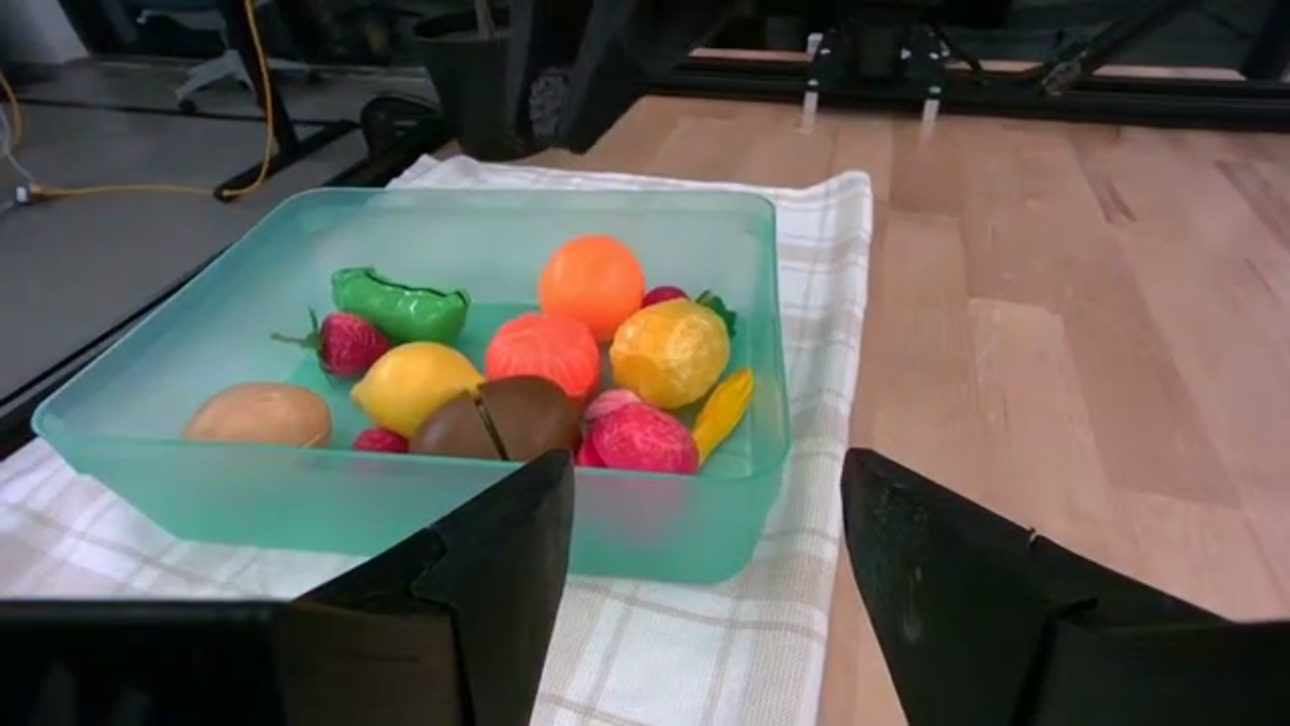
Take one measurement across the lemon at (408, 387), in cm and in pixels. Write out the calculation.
True span: about 4.4 cm
Endpoints: (370, 416), (456, 352)
Apparent span = sqrt((456 - 370)^2 + (416 - 352)^2) = 107 px
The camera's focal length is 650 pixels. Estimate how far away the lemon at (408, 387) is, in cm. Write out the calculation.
Depth = focal length * true span / apparent span = 650 * 4.4 / 107 = 26.7 cm
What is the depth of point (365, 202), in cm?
34.6
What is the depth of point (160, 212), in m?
2.375
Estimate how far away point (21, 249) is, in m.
2.220
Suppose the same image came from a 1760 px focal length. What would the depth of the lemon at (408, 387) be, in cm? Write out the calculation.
Depth = focal length * true span / apparent span = 1760 * 4.4 / 107 = 72.4 cm
